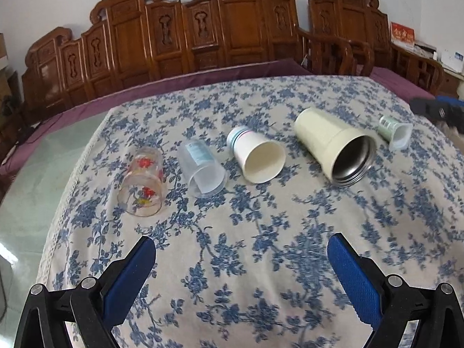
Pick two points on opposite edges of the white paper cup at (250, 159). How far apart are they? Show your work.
Physical size ~ 6.2 cm
Edges: (243, 174), (263, 135)
Size in the image = sqrt((263 - 243)**2 + (174 - 135)**2) = 44 px
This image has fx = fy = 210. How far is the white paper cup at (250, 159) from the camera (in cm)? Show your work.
Depth = focal length * physical size / size in the image = 210 * 6.2 / 44 = 29.6 cm
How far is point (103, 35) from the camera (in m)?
0.927
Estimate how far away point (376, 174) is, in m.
0.323
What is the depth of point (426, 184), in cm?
29.3
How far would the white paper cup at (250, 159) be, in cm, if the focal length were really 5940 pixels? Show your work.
Depth = focal length * physical size / size in the image = 5940 * 6.2 / 44 = 837.0 cm
